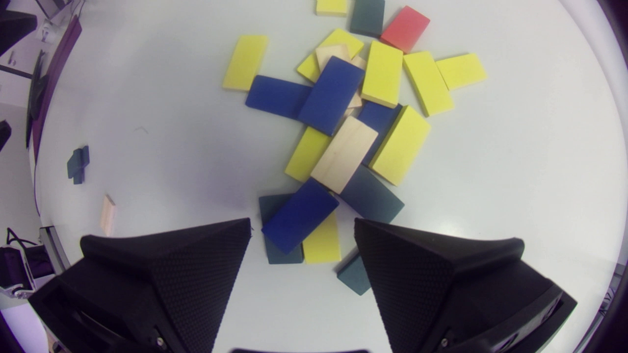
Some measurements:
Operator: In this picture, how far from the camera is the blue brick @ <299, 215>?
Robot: 4.7 inches.
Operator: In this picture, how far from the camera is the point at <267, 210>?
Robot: 5.0 inches.
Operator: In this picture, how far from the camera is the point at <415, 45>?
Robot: 4.8 inches.
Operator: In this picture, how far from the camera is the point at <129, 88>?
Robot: 6.1 inches.
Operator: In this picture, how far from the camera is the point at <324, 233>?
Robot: 4.8 inches.
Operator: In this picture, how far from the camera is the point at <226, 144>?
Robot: 5.4 inches.
